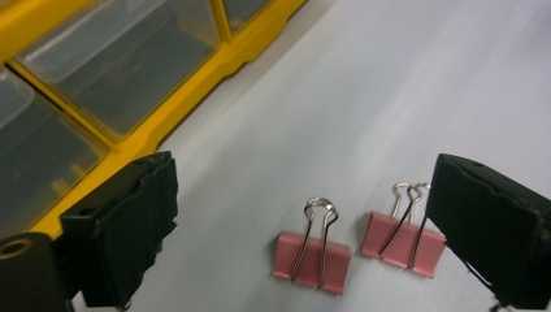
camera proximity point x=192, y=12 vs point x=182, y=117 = Point x=192, y=12.
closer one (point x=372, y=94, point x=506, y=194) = Point x=506, y=194.
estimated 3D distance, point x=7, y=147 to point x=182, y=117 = 4.1 in.
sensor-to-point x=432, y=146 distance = 8.0 in.
